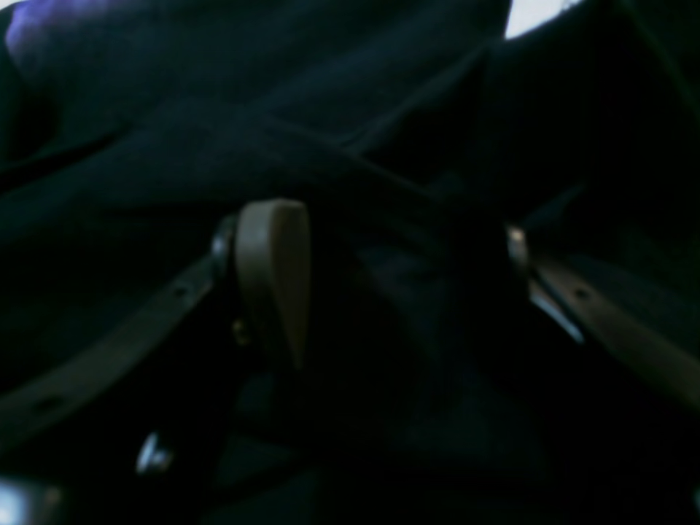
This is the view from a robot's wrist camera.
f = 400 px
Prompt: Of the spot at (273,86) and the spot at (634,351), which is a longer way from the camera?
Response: the spot at (273,86)

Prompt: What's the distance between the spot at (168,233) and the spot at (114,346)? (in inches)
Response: roughly 2.7 inches

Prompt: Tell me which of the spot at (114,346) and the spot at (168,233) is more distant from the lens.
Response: the spot at (168,233)

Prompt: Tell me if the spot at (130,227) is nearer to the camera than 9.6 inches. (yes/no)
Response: yes

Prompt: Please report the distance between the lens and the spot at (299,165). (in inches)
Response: roughly 4.8 inches

